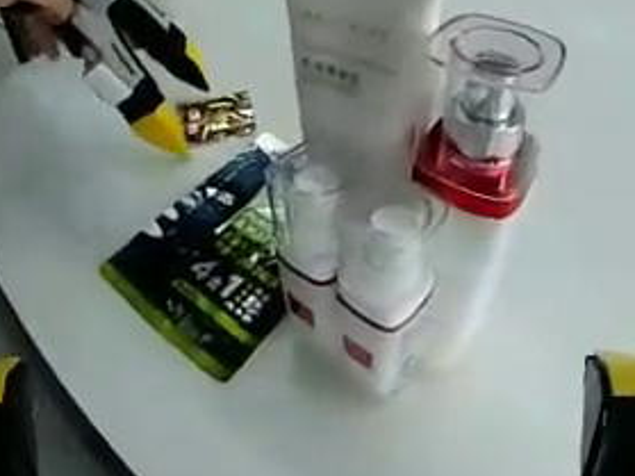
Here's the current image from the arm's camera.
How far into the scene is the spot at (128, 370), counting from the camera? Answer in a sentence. The distance from the camera to the spot at (128, 370) is 23.4 centimeters.
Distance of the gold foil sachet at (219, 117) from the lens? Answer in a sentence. The distance from the camera to the gold foil sachet at (219, 117) is 36.0 centimeters.
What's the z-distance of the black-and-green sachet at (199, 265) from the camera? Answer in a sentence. In this image, the depth of the black-and-green sachet at (199, 265) is roughly 27.5 centimeters.
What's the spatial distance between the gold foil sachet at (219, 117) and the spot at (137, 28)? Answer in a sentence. A straight line from the gold foil sachet at (219, 117) to the spot at (137, 28) would be 9.6 centimeters long.
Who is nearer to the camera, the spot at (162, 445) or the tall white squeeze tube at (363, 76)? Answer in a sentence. Comparing the spot at (162, 445) with the tall white squeeze tube at (363, 76), the nearer to the camera is the tall white squeeze tube at (363, 76).
